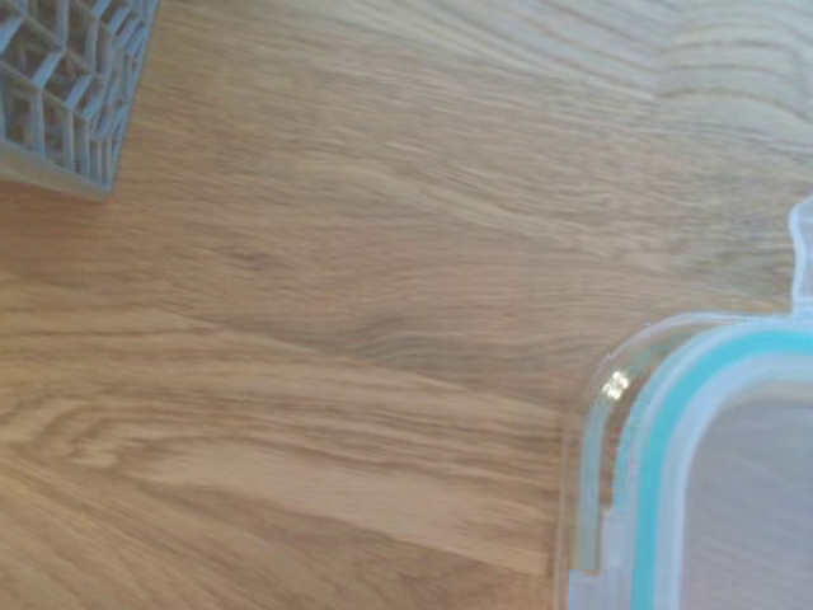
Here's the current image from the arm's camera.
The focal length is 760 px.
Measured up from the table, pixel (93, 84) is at 1.3 inches.
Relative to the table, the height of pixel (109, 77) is 0.9 inches.
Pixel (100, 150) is 0.7 inches above the table.
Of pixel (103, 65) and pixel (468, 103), pixel (468, 103) is lower.
